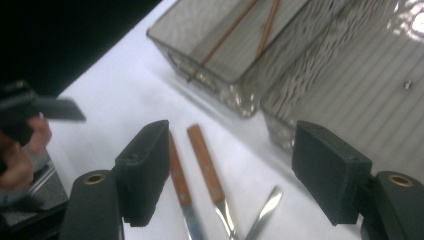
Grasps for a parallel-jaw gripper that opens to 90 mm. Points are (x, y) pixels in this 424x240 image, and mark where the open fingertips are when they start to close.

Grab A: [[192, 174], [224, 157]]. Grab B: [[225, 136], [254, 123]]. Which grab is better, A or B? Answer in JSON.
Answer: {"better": "A", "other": "misses"}

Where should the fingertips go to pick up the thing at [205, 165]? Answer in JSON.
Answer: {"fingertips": [[192, 169], [221, 155]]}

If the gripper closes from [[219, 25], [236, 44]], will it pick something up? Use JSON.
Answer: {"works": false, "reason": "slips"}

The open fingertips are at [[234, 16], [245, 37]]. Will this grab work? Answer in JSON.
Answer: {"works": true}

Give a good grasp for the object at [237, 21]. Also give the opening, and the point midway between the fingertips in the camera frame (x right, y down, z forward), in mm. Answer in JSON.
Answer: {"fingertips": [[232, 20], [239, 36]], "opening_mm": 39, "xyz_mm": [36, -137, 323]}

